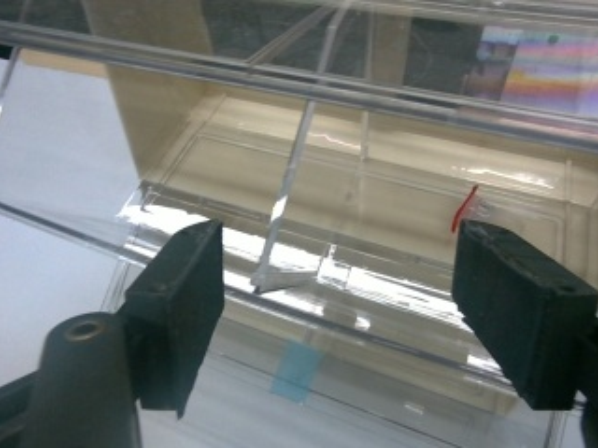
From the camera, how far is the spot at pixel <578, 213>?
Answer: 219 millimetres
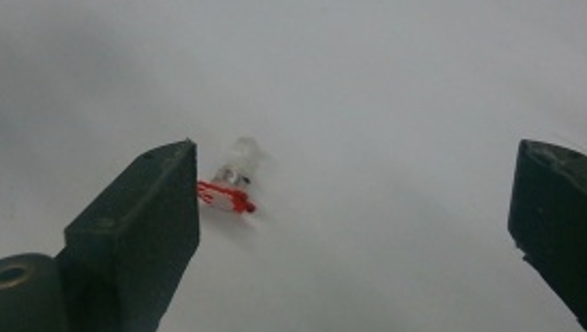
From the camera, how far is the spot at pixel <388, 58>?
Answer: 246 millimetres
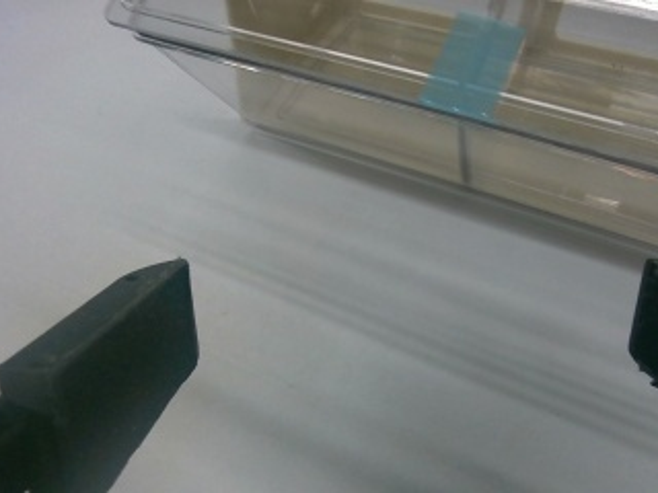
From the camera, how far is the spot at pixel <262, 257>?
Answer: 205 millimetres
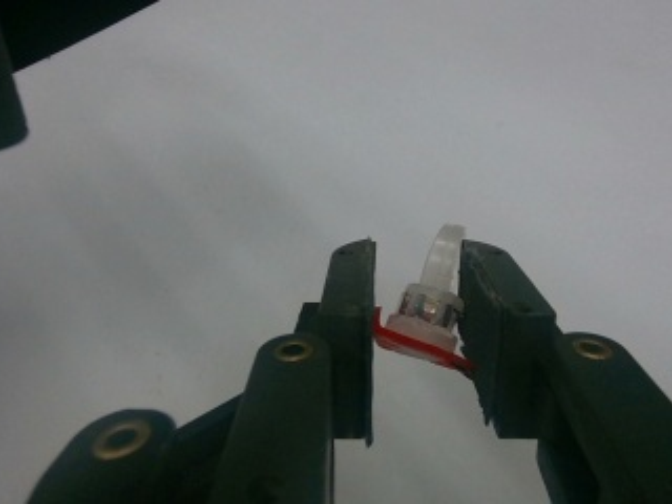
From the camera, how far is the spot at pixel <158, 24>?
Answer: 310 millimetres
